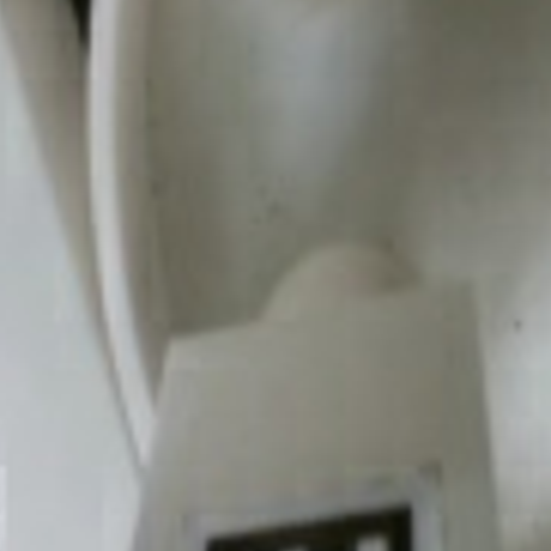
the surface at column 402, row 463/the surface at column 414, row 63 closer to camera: the surface at column 402, row 463
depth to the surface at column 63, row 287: 12 cm
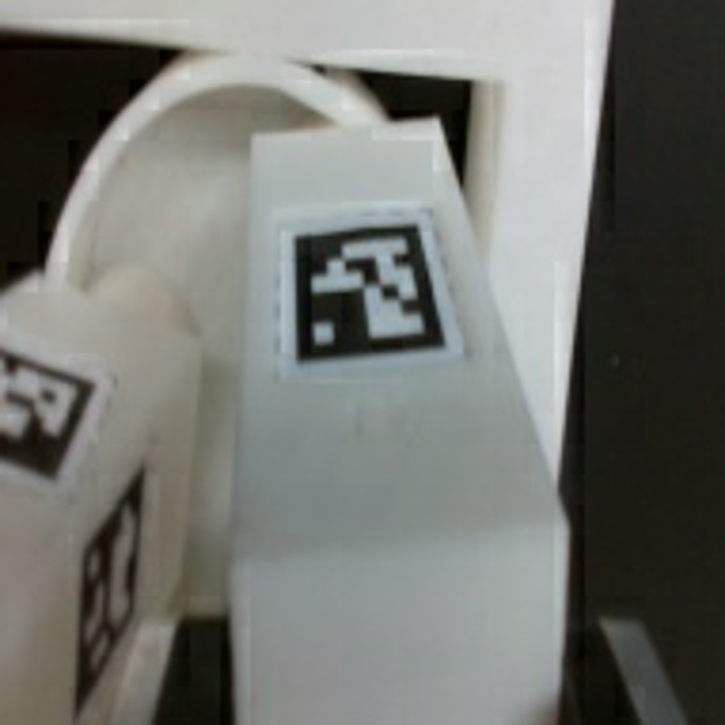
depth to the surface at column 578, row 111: 13 cm
